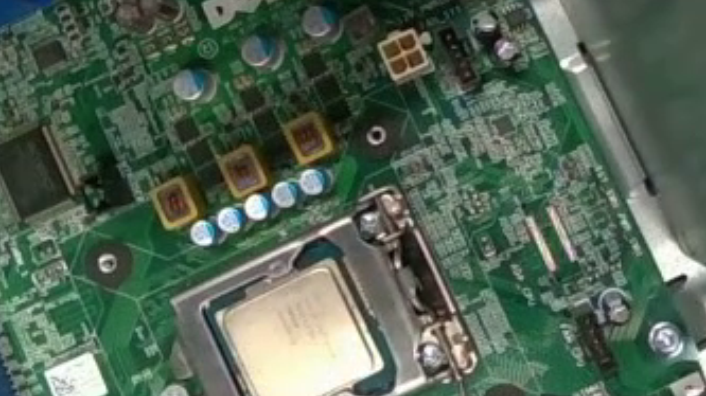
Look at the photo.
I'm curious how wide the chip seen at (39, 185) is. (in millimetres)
16 millimetres
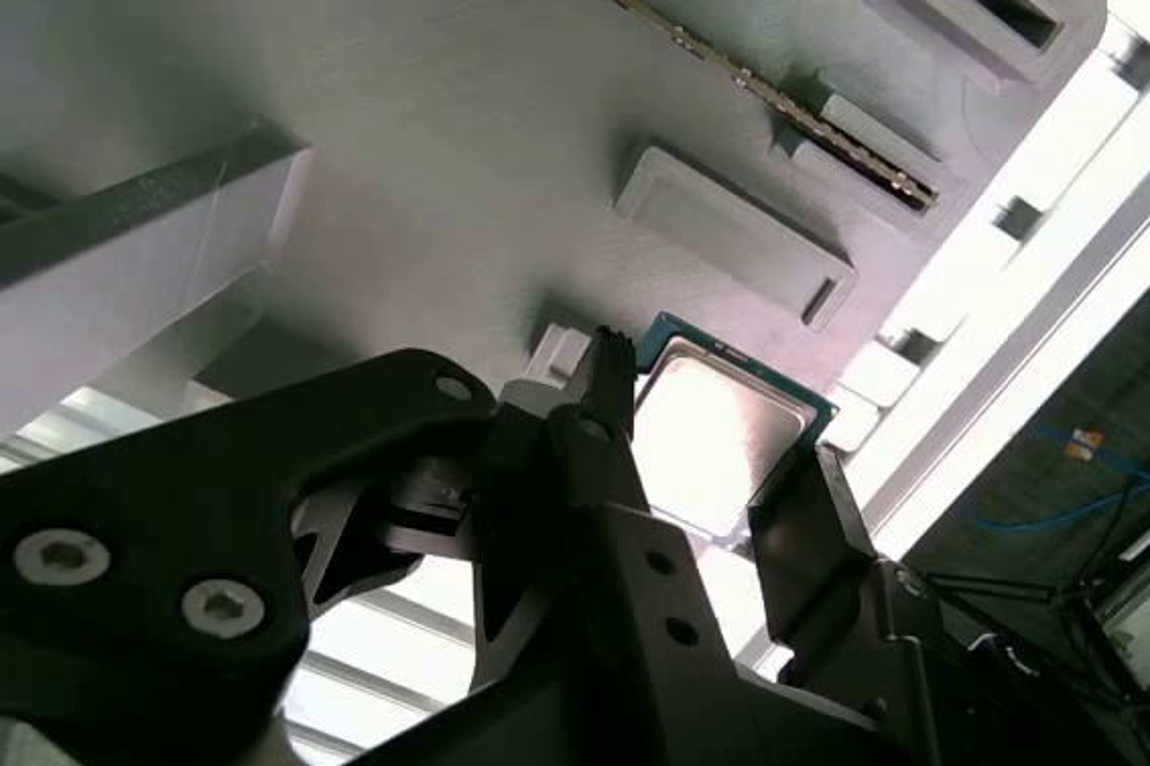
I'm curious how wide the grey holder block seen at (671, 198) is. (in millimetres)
17 millimetres
